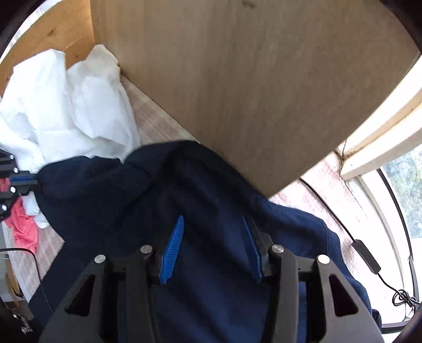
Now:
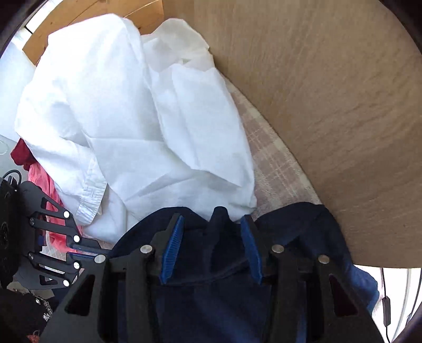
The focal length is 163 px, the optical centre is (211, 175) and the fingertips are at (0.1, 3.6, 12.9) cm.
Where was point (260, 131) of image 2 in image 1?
[148, 109]
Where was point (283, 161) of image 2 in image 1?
[166, 126]
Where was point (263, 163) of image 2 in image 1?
[149, 130]
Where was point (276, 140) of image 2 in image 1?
[160, 111]
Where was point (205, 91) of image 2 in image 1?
[98, 89]
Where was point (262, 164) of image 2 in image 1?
[148, 132]
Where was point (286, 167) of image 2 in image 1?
[169, 128]
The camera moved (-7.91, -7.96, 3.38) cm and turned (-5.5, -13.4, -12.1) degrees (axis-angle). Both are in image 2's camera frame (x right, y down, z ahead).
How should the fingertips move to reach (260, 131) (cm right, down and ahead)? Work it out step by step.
Match in image 1: (148, 109)
Lens distortion: too large to triangulate
Estimated depth ~ 18.7 cm
Right of the camera ~ 6.0 cm
Down from the camera ~ -5.3 cm
Offset = (right, down, depth) - fingertips = (6.0, -5.3, 18.7) - (0.1, 3.6, 12.9) = (5.9, -8.9, 5.8) cm
Between the fingers? no
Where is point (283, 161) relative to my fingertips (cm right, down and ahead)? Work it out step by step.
Match in image 1: (166, 126)
Lens distortion: too large to triangulate
Estimated depth ~ 17.9 cm
Right of the camera ~ 8.5 cm
Down from the camera ~ -1.6 cm
Offset = (right, down, depth) - fingertips = (8.5, -1.6, 17.9) - (0.1, 3.6, 12.9) = (8.4, -5.2, 5.0) cm
Between the fingers? no
